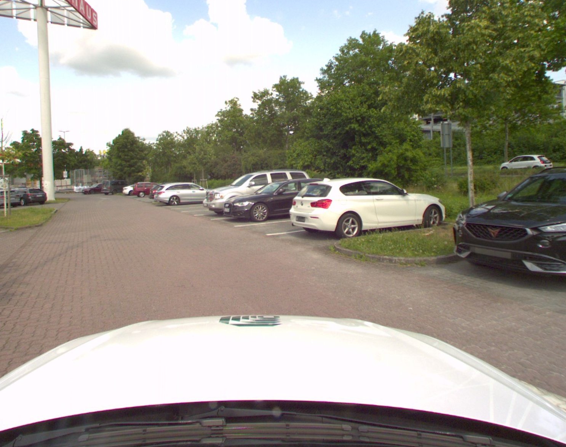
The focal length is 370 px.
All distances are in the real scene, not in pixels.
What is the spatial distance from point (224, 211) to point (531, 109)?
37.1 metres

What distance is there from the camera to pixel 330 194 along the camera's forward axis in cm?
893

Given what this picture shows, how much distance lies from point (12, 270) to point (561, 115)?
46.0m

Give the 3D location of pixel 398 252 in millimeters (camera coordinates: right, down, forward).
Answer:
(2015, 482, 6966)

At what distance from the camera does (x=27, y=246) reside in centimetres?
916

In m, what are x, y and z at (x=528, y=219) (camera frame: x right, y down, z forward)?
(3.07, -0.08, 5.09)

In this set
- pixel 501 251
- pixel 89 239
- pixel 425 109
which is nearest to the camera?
pixel 501 251

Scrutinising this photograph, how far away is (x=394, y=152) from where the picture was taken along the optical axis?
1895cm

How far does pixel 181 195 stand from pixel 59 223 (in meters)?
9.13

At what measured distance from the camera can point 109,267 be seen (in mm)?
6693

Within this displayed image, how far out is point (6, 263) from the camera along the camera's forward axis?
7137 mm

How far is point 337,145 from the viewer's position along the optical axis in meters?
21.7

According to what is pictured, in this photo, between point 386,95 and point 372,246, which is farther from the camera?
point 386,95

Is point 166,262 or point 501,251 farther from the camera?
point 166,262

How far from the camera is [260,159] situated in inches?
1250

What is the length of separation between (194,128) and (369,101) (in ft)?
174

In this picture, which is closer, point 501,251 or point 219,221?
point 501,251

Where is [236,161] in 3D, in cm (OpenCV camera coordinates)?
(-491, -632, 3743)

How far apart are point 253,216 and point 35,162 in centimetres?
3317

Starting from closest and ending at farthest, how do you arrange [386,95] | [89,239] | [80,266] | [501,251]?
[501,251] → [80,266] → [386,95] → [89,239]

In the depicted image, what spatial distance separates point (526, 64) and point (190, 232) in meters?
9.00

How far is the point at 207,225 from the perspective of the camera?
41.1 ft

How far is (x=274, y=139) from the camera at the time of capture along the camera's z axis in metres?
47.8
